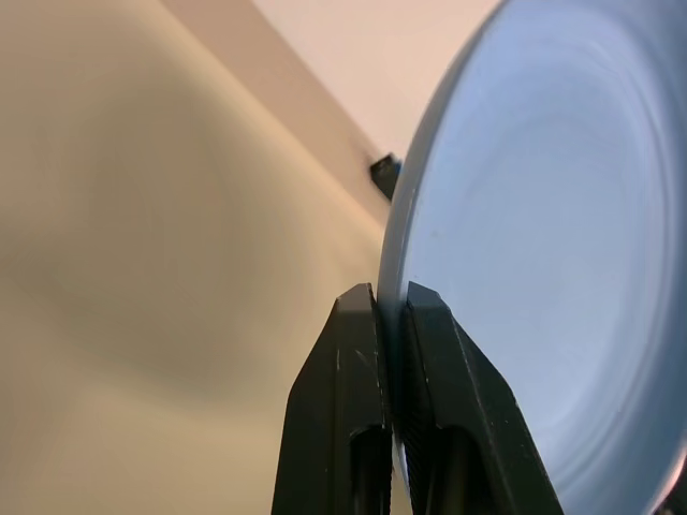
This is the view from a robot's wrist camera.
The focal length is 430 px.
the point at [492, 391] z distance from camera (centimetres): 6.6
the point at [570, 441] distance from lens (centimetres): 15.9
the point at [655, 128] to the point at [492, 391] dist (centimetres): 16.5
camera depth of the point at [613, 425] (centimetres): 17.3
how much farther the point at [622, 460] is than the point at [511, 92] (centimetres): 4.7
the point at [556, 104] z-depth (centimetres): 13.5
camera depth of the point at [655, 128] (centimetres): 17.0
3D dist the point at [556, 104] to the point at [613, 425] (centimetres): 13.2
